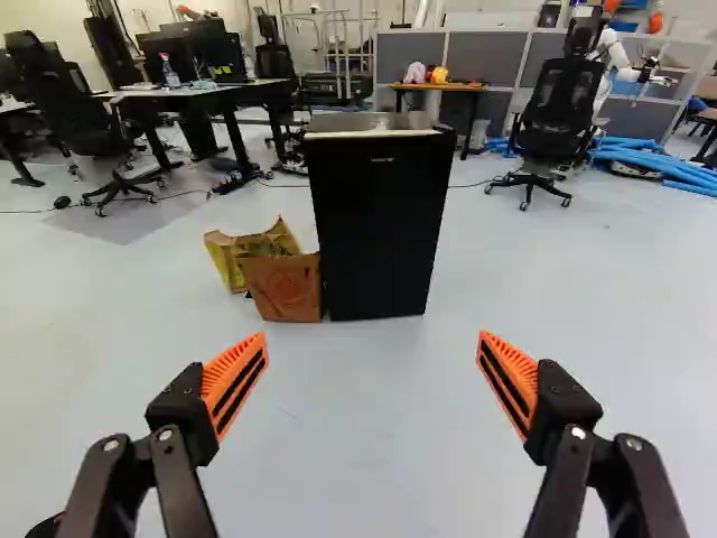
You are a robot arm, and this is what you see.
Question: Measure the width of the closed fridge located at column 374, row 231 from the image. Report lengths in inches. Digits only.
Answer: 17.3

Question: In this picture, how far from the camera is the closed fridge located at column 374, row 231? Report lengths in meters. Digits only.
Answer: 0.948

